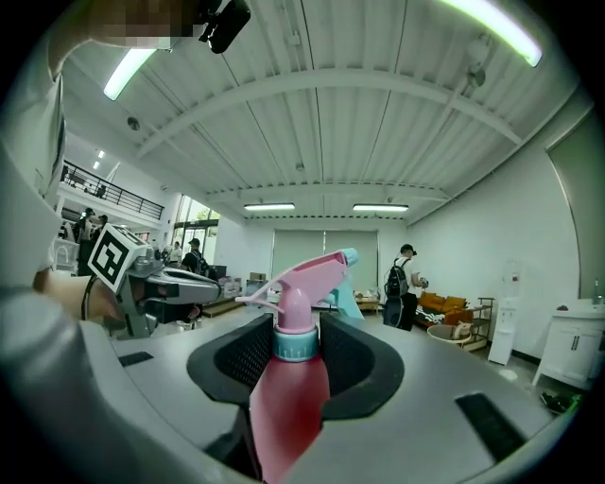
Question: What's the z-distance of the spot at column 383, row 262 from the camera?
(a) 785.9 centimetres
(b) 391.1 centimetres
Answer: (b) 391.1 centimetres

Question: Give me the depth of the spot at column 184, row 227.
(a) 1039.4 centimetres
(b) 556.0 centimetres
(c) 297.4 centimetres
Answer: (b) 556.0 centimetres

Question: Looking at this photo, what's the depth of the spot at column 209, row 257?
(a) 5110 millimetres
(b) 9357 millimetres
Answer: (a) 5110 millimetres

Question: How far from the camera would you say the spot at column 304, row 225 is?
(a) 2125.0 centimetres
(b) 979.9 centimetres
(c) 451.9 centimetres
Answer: (c) 451.9 centimetres

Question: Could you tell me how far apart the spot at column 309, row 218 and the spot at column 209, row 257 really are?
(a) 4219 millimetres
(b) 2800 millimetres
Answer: (a) 4219 millimetres

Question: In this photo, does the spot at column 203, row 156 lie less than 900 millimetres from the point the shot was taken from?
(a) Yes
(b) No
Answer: (b) No

